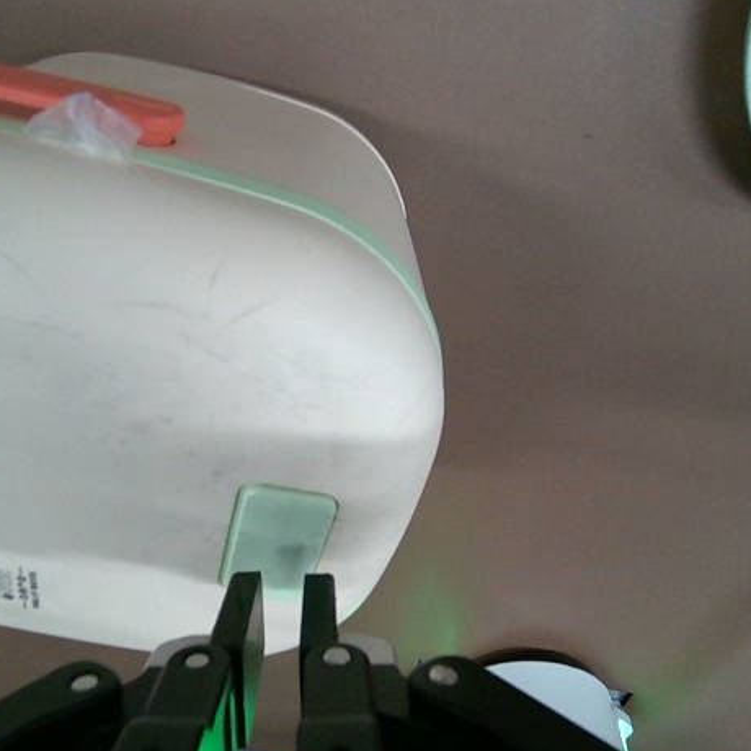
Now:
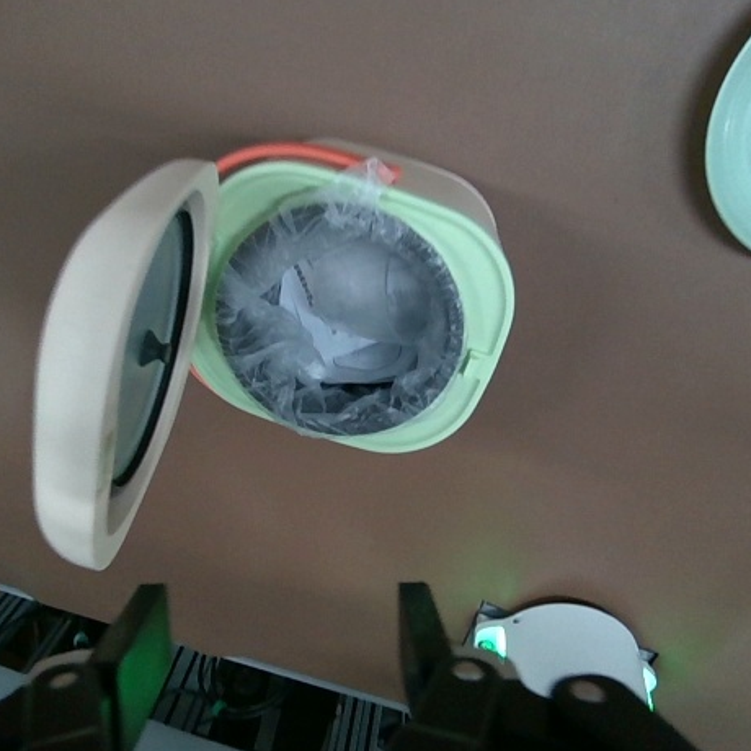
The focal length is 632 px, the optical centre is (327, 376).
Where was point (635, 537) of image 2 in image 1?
[608, 577]
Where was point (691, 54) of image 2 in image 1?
out of view
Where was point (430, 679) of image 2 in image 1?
on the gripper
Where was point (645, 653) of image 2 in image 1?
[616, 693]
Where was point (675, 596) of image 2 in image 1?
[654, 633]
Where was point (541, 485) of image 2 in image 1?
[486, 530]
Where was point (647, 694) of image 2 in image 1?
[622, 742]
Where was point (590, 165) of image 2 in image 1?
[546, 79]
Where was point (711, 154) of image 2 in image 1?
out of view
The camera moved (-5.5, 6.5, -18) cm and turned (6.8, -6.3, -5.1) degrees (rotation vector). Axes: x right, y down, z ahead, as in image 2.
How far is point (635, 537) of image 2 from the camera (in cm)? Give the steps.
In image 1: (608, 577)
Lens distortion: small
With the camera's turn undone = (608, 577) rotated by (-6.8, 6.3, 5.1) degrees = (688, 709)
Disparity in y = 709 − 537 = 172 px
Pixels from centre = 709 − 376 = 333 px
Depth = (focal length × move down − pixels from centre × move ahead) ÷ disparity = (632 × 6.5 − 333 × (-18)) ÷ 172 = (4108 − (-5994)) ÷ 172 = 10102 ÷ 172 = 58.7 cm
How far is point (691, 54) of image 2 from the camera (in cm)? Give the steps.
In image 1: out of view, so can't triangulate
Depth by eye ≈ 40.8 cm
